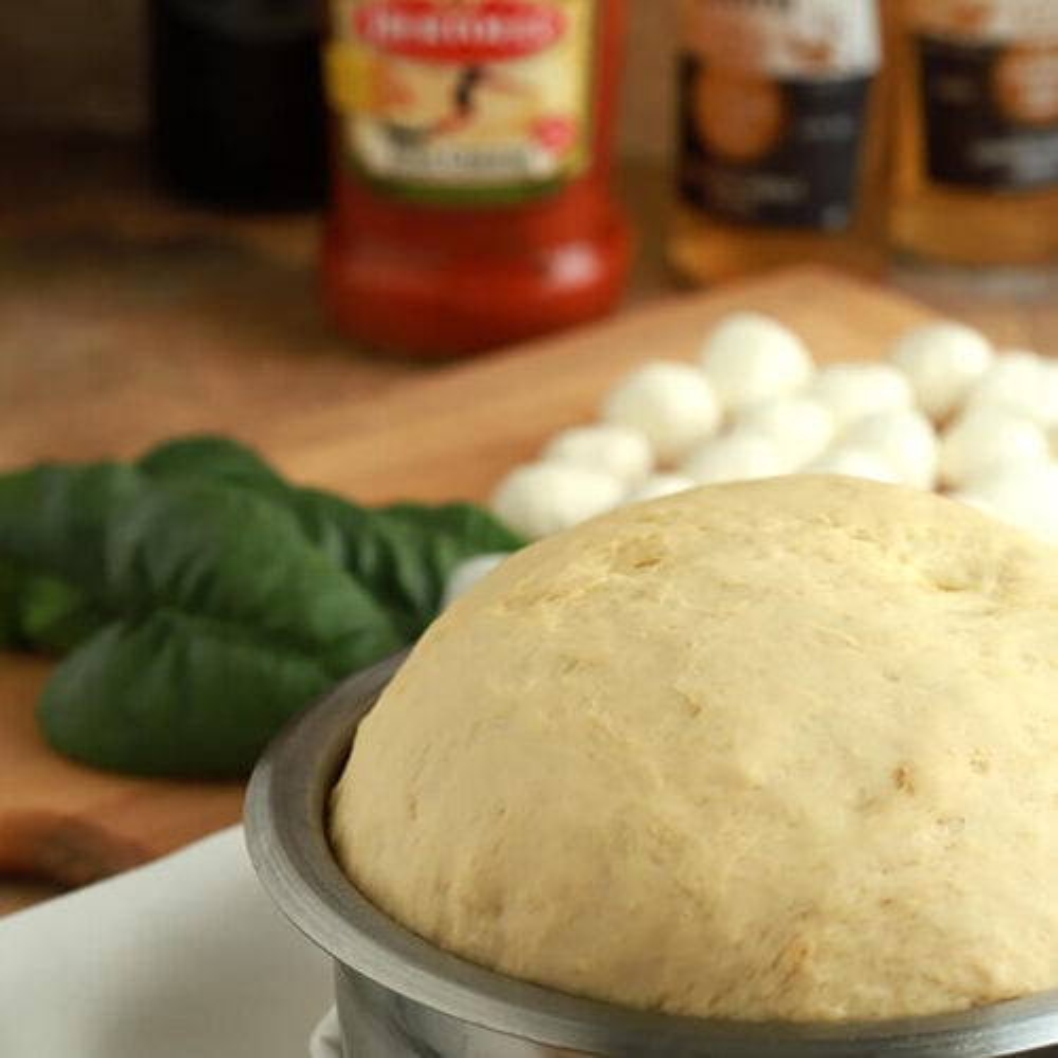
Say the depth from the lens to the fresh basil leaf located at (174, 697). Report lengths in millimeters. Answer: about 652 mm
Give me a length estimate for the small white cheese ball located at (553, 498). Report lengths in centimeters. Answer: about 2.7 cm
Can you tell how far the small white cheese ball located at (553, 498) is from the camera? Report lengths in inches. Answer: about 28.8 in
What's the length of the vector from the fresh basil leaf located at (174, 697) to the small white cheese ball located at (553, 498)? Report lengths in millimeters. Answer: about 110 mm
